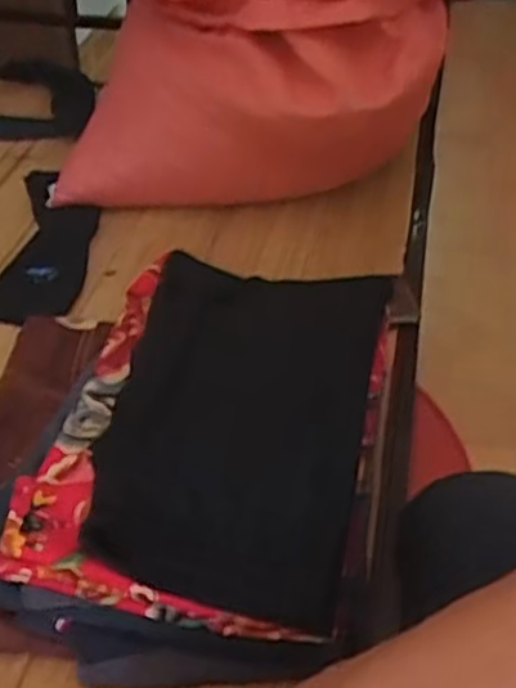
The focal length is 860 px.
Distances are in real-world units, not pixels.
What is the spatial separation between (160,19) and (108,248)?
0.245 m

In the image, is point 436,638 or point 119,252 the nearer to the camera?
point 436,638

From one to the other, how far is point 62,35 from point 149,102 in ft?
1.854

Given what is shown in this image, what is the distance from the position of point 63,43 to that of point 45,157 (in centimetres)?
46.9

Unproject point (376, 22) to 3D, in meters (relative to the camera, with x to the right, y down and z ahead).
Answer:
(0.115, -0.312, 0.827)

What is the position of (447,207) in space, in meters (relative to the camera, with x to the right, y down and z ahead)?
(0.343, -0.248, 1.562)

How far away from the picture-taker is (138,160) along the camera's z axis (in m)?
0.928

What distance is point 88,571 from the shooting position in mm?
506

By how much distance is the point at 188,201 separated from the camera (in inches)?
37.34

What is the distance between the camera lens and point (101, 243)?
3.035 feet

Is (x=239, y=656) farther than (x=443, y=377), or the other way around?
(x=443, y=377)

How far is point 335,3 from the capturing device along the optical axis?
2.618 ft

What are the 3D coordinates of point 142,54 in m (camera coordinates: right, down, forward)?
(-0.121, -0.303, 0.890)

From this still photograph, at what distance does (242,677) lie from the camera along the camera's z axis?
51.9cm

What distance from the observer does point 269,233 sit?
3.185ft

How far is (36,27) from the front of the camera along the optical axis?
1.354 metres

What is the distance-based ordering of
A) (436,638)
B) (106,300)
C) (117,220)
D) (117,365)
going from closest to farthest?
(436,638) → (117,365) → (106,300) → (117,220)

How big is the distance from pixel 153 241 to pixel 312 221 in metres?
0.185

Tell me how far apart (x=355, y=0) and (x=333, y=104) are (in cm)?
9.7

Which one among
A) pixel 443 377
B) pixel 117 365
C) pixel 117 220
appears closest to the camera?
pixel 117 365

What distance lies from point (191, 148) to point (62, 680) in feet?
1.852

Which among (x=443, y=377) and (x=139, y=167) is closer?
(x=139, y=167)

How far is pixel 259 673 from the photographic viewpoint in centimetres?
51.9
